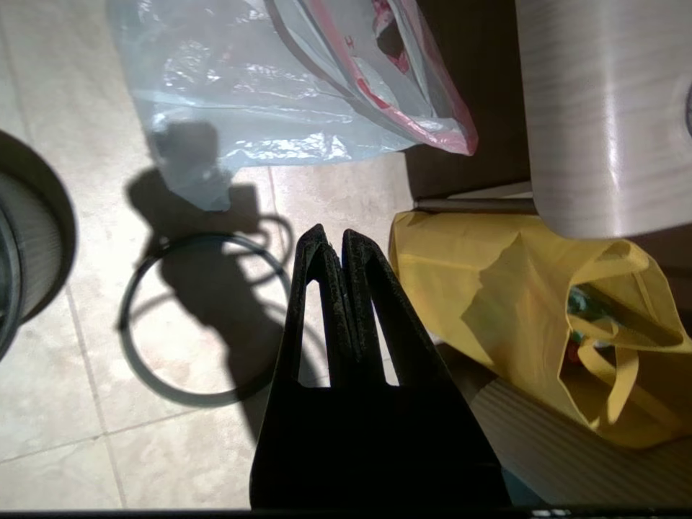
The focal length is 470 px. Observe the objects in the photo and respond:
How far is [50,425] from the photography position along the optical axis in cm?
60.7

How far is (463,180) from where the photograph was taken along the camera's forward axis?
768mm

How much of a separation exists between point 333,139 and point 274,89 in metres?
0.100

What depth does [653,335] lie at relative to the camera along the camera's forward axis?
483mm

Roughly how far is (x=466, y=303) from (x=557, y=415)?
17.2 centimetres

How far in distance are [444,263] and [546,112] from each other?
0.917 ft

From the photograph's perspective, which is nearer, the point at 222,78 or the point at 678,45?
the point at 678,45

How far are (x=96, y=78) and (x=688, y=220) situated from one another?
0.650 metres

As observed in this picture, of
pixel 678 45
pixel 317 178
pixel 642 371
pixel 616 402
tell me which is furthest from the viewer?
pixel 317 178

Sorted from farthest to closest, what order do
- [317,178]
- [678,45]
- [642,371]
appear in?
[317,178]
[642,371]
[678,45]

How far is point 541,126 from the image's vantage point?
1.246 feet

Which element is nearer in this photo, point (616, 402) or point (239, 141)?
point (616, 402)

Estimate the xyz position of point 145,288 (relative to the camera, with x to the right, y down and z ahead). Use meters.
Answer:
(-0.282, 0.041, 0.630)

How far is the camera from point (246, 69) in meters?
0.572

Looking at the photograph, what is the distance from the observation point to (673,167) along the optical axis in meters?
0.360

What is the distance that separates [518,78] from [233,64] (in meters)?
0.467

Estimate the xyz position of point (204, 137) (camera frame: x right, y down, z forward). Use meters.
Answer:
(-0.176, -0.151, 0.561)

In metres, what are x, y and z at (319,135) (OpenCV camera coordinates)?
(-0.036, -0.165, 0.614)

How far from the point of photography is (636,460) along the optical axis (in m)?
0.495

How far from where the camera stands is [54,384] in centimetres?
60.3

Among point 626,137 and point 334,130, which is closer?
point 626,137

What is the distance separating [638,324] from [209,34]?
58.1 cm

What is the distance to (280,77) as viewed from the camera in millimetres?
587
